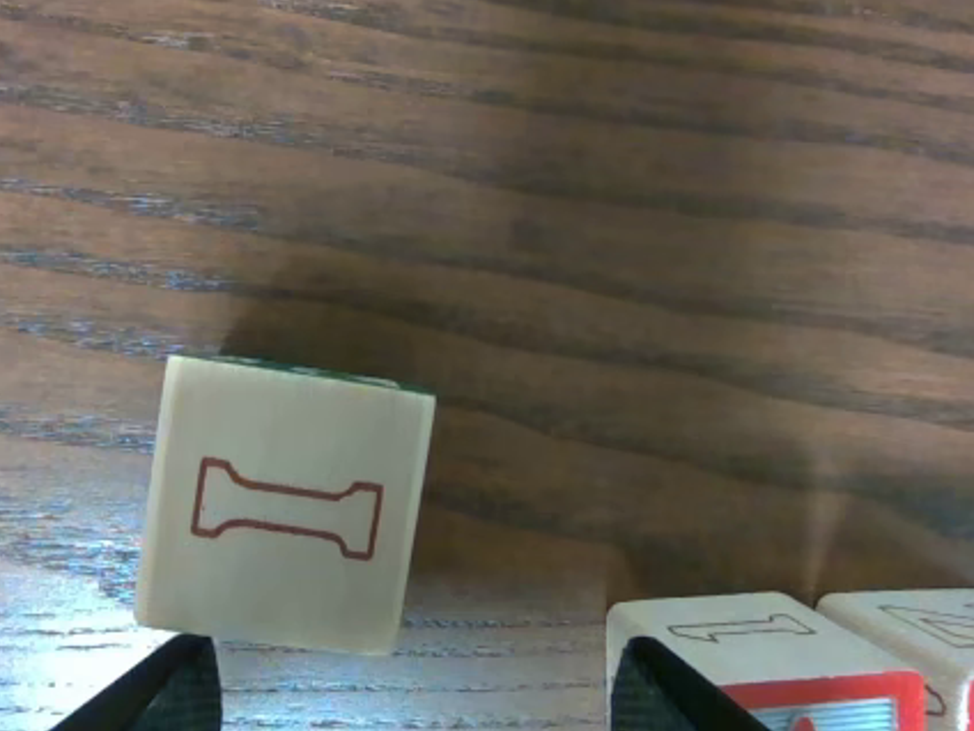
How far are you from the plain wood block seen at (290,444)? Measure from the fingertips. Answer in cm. 3.6 cm, roughly.
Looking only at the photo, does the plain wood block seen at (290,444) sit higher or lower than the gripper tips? In the photo, the plain wood block seen at (290,444) appears higher than the gripper tips.
